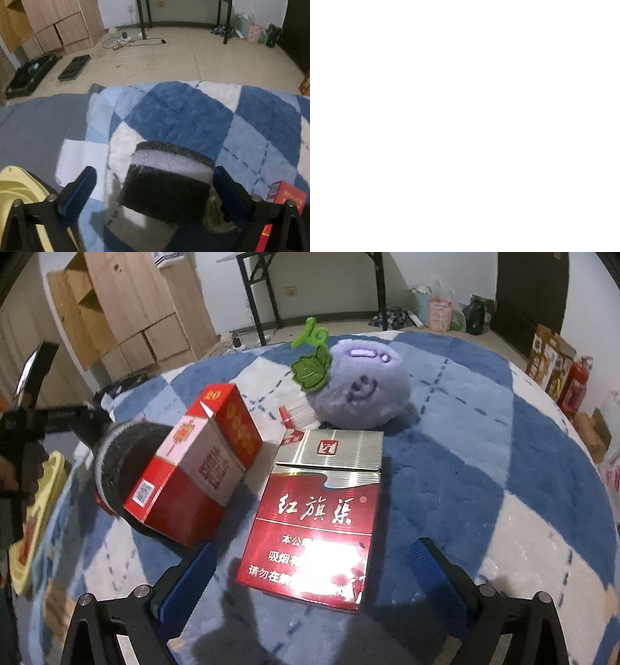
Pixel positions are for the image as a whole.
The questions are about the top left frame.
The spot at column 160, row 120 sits 17.4 centimeters from the camera.
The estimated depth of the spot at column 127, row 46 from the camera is 122.7 centimeters.
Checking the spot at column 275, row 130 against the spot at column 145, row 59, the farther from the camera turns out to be the spot at column 145, row 59.
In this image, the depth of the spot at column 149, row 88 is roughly 20.1 centimeters.
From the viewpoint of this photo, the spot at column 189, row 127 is 16.6 centimeters away.
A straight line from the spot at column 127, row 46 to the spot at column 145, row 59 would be 34.8 centimeters long.
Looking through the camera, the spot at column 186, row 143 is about 15.7 centimeters away.
